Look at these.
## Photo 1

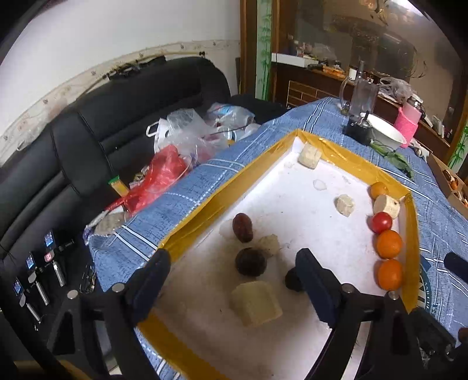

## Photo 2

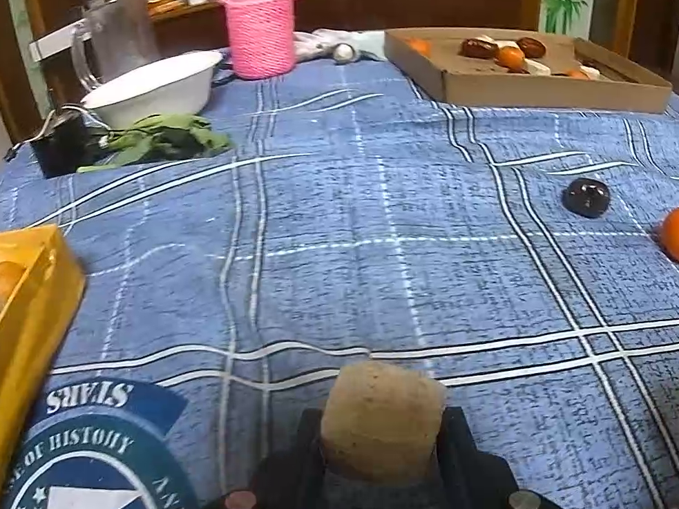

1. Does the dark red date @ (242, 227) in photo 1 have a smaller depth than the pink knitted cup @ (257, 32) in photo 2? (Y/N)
Y
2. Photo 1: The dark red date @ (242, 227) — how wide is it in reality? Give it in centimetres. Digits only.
1.9
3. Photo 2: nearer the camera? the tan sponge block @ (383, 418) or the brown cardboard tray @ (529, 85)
tan sponge block
